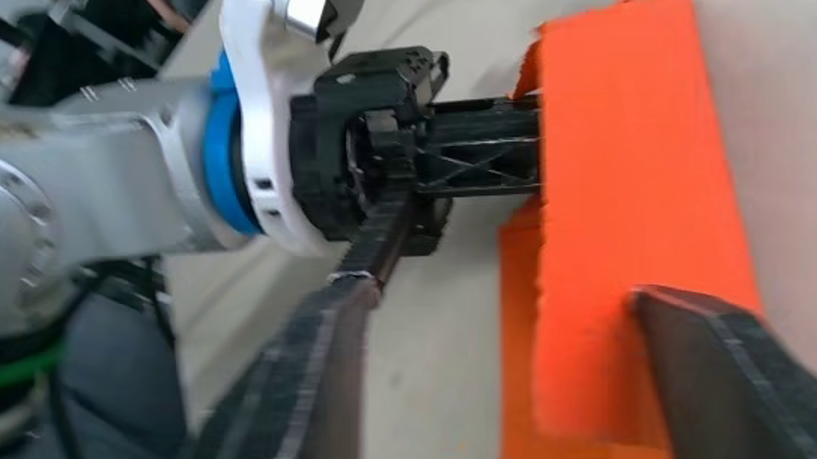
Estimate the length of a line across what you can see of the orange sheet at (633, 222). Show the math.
Actual size ≈ 4.2 cm
Endpoints: (542, 227), (739, 218)
Size in the image = sqrt((739 - 542)^2 + (227 - 218)^2) = 197 px
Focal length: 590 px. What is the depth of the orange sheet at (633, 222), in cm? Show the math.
Depth = focal length * actual size / size in the image = 590 * 4.2 / 197 = 12.6 cm
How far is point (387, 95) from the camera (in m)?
0.16
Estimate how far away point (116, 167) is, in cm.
18.3
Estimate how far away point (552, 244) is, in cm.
11.6
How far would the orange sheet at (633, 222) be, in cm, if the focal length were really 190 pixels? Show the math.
Depth = focal length * actual size / size in the image = 190 * 4.2 / 197 = 4.1 cm
